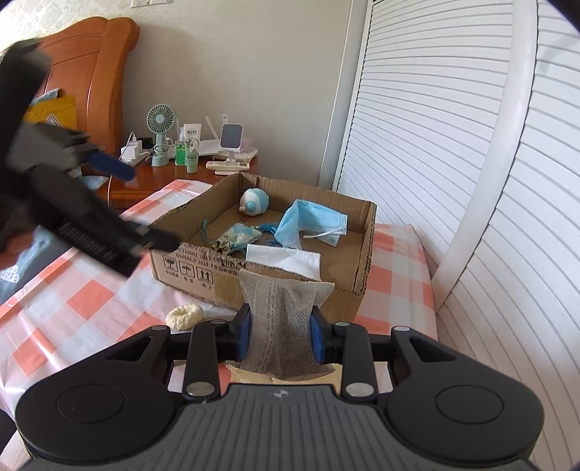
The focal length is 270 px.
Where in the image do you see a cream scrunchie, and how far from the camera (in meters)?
(185, 316), 0.253 meters

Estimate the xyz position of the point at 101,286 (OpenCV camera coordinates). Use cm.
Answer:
(-24.2, 5.2, 30.5)

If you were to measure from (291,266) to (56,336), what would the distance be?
31.4 centimetres

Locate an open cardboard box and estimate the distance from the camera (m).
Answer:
(189, 266), 0.287 m

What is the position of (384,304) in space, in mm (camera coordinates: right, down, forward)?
(139, 74, 337)

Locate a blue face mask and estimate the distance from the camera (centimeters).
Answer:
(311, 221), 41.2 centimeters

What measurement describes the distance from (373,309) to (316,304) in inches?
8.39

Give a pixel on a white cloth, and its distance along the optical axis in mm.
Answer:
(283, 259), 350 mm

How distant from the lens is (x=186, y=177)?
75.7cm

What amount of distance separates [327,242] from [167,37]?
3.211ft

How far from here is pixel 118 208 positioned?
0.68 m

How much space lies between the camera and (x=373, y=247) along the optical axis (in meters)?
0.44

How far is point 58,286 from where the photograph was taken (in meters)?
0.28

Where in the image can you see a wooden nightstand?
[170,178]

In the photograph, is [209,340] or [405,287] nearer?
[209,340]

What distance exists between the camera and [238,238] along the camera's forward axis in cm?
36.3

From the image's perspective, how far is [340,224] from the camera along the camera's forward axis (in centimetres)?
39.6

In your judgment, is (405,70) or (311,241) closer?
(311,241)

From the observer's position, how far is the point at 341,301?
24.3 centimetres

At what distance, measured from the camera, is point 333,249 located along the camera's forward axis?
1.340 feet

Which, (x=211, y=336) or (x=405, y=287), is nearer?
(x=211, y=336)

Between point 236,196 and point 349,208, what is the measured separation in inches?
8.16

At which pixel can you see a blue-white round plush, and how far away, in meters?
(253, 201), 0.438 meters
